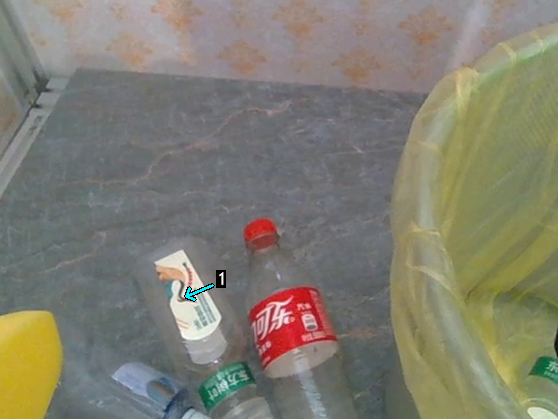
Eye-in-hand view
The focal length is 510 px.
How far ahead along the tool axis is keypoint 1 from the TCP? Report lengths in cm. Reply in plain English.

Along the gripper's pointing direction, keypoint 1 lies ahead of the fingertips by 23.2 cm.

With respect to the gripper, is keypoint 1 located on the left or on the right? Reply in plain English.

For alignment with keypoint 1, the direction of travel is left.

